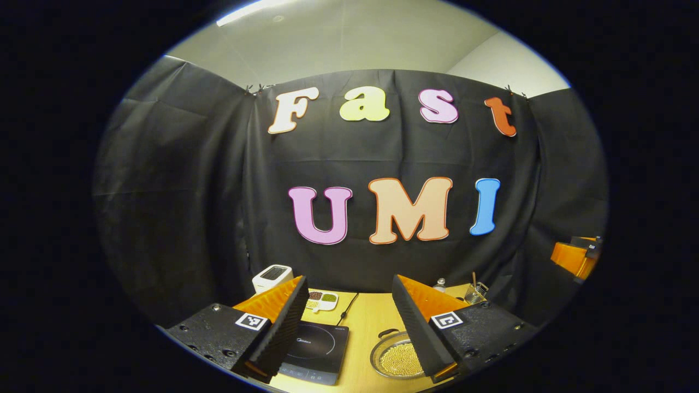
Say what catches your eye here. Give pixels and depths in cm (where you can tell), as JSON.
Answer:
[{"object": "metal holder", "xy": [475, 292], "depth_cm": 49.3}, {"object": "cable", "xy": [345, 311]}, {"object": "wooden table", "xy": [371, 321], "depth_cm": 51.2}, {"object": "white appliance", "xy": [272, 277], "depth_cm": 61.2}, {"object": "black induction cooktop", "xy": [315, 347]}, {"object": "shallow silver pot", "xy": [397, 359]}]

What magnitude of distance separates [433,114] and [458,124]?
13.3 cm

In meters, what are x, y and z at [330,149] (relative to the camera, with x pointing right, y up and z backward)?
(-0.087, 0.242, -0.708)

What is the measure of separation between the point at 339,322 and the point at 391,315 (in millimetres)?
212

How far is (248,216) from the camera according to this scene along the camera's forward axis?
783mm

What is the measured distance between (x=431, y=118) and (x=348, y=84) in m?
0.444

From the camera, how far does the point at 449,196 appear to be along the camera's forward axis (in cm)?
64.0

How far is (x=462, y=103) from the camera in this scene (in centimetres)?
59.4

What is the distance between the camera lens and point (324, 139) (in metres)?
0.712

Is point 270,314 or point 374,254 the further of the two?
point 374,254

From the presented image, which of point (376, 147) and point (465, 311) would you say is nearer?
point (465, 311)

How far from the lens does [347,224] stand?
0.705m

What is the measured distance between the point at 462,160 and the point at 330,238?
0.688 meters

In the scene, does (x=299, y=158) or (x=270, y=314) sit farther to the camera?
(x=299, y=158)

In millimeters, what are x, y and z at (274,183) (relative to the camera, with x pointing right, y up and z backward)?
(-357, 91, -765)

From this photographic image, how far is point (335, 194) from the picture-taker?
0.701 metres

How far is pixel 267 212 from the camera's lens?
776 millimetres

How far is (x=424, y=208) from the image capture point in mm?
653
